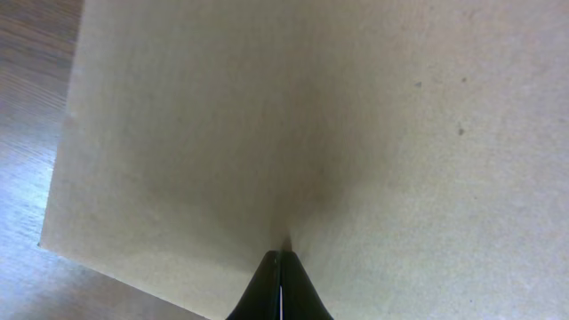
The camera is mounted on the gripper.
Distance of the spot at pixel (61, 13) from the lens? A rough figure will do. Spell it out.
Twenty-one centimetres

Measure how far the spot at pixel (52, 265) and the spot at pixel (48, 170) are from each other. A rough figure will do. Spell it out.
Eight centimetres

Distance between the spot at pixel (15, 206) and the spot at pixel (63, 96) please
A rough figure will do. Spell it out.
Eleven centimetres

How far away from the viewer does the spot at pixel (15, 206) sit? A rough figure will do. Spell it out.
Twenty-four centimetres

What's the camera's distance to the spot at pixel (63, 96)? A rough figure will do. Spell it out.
Twenty-two centimetres

